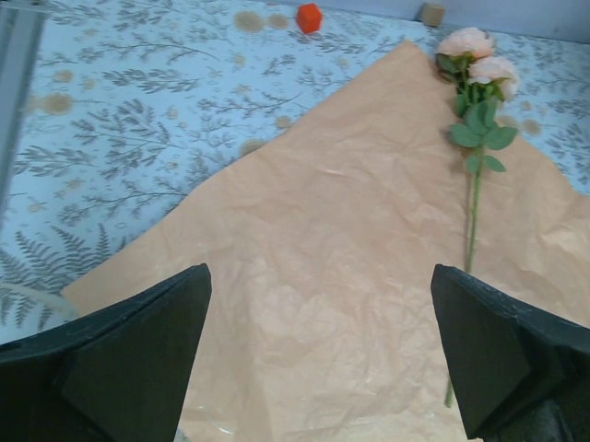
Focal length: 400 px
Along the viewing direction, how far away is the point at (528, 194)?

19.5 in

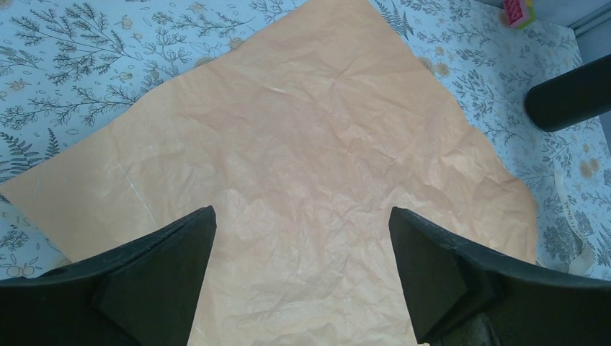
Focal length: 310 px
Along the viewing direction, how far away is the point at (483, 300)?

2.8 in

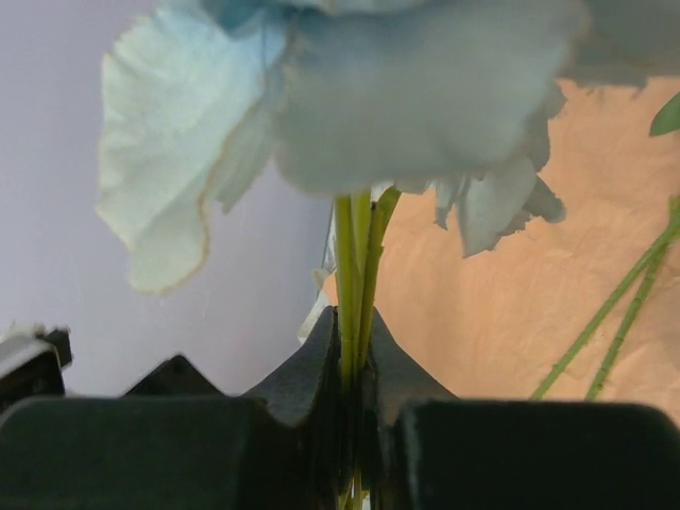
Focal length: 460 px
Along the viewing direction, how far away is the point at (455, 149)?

2.6 in

